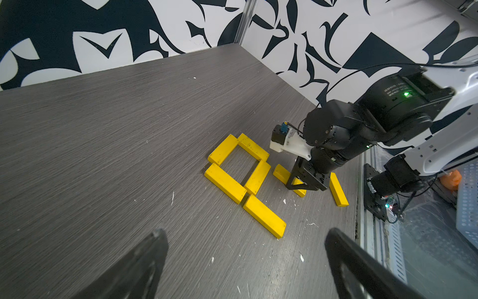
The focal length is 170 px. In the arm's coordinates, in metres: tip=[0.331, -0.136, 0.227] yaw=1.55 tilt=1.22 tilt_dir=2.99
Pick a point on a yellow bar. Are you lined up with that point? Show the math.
Yellow bar: pixel (254, 182)
Going straight down, the gripper lands at: (191, 277)
Gap right in the picture: about 0.102 m
Gap up in the picture: about 0.160 m
Picture right, in the arm's axes = (cos(yaw), sin(yaw)) = (cos(1.55), sin(1.55)) = (0.021, 1.000)
Picture up, in the arm's axes = (-sin(yaw), cos(yaw)) = (-1.000, 0.021)
Move = gap right * picture right + gap up * picture up = 0.102 * (0.021, 1.000) + 0.160 * (-1.000, 0.021) = (-0.158, 0.105) m
Target = tip + move = (0.331, -0.136) + (-0.158, 0.105) = (0.173, -0.031) m
Distance to move = sqrt((-0.158)^2 + 0.105^2) = 0.190 m
Lined up (within 0.02 m)? 0.190 >= 0.02, so no
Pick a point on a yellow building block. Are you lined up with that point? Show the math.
Yellow building block: pixel (254, 207)
Going straight down, the gripper lands at: (191, 277)
Gap right in the picture: about 0.100 m
Gap up in the picture: about 0.108 m
Picture right, in the arm's axes = (cos(yaw), sin(yaw)) = (cos(1.55), sin(1.55)) = (0.021, 1.000)
Picture up, in the arm's axes = (-sin(yaw), cos(yaw)) = (-1.000, 0.021)
Move = gap right * picture right + gap up * picture up = 0.100 * (0.021, 1.000) + 0.108 * (-1.000, 0.021) = (-0.106, 0.102) m
Target = tip + move = (0.331, -0.136) + (-0.106, 0.102) = (0.225, -0.034) m
Distance to move = sqrt((-0.106)^2 + 0.102^2) = 0.147 m
Lined up (within 0.02 m)? 0.147 >= 0.02, so no
